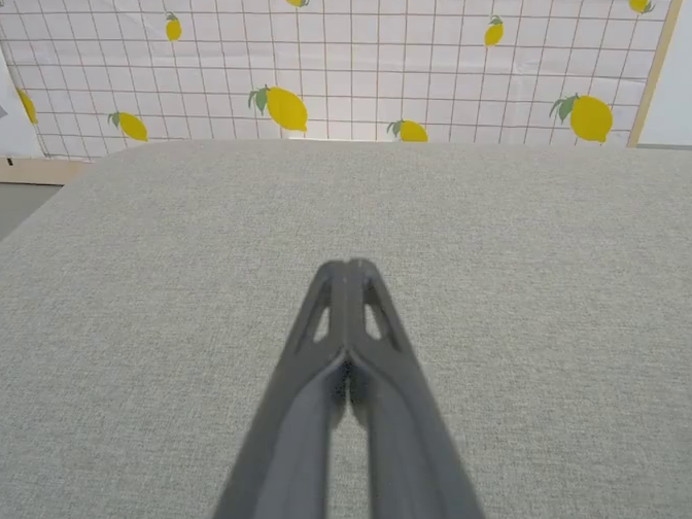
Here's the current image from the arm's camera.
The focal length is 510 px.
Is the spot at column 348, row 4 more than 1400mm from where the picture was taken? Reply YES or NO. NO.
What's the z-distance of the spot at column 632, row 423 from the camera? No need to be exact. 245mm.
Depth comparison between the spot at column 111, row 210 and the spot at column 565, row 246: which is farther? The spot at column 111, row 210.
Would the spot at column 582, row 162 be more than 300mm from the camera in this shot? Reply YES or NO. YES.
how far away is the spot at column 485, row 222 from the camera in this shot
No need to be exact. 374mm.
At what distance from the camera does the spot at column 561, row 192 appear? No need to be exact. 408mm.
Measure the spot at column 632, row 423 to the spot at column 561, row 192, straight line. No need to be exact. 214mm.
